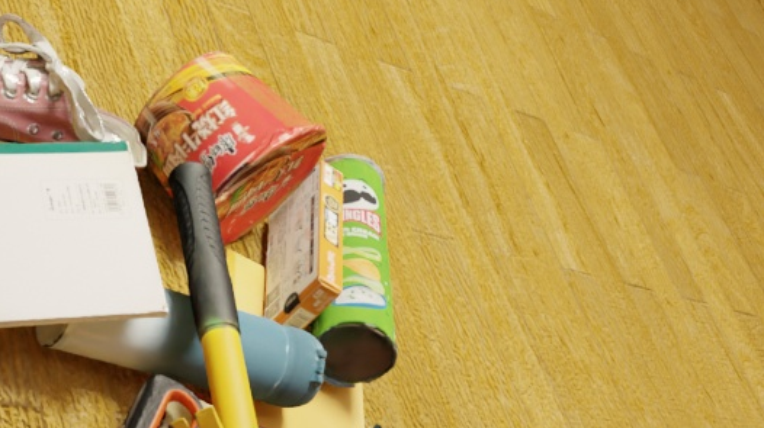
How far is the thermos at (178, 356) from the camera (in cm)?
96.0
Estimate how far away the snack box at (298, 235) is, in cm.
109.9
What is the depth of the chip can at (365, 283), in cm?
113.5
